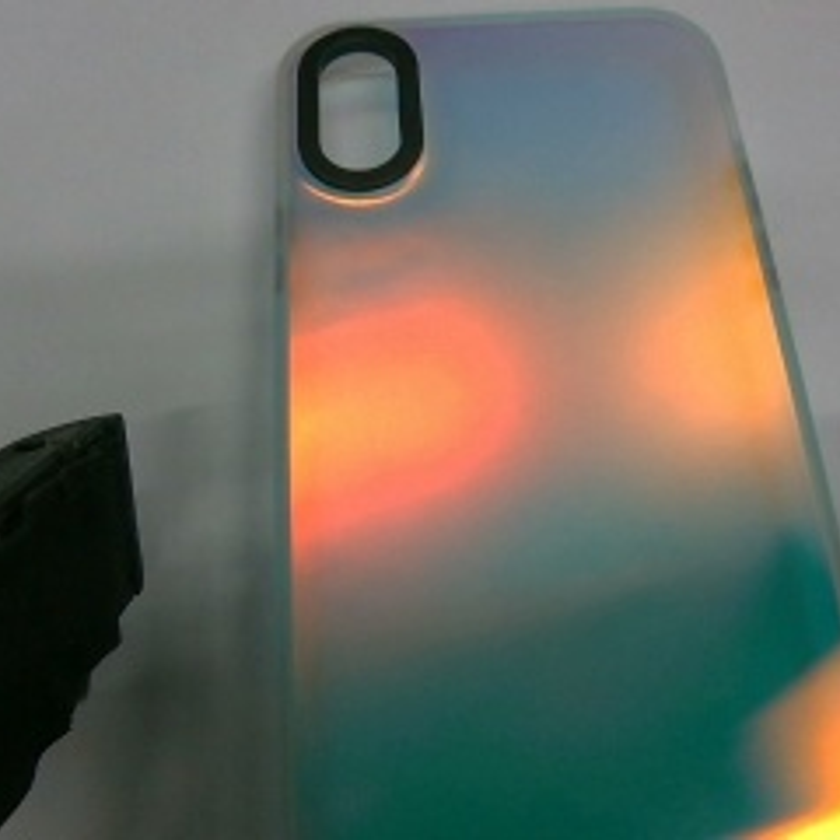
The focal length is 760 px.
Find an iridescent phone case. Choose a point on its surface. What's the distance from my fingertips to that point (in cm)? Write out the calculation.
Where the fingertips would meet: pixel (502, 471), depth ≈ 11.4 cm
Iridescent phone case: pixel (575, 638), depth ≈ 10.1 cm
Ahead = object depth − fingertip depth = 10.1 − 11.4 = -1.3 cm
Right of the fingertips ≈ 0.9 cm
Down from the fingertips ≈ 2.1 cm
Straight-line distance = √(ahead² + right² + down²) = √((-1.3)² + 0.9² + 2.1²) = 2.6 cm
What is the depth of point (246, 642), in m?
0.104
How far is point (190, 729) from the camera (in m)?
0.101
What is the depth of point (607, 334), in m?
0.115
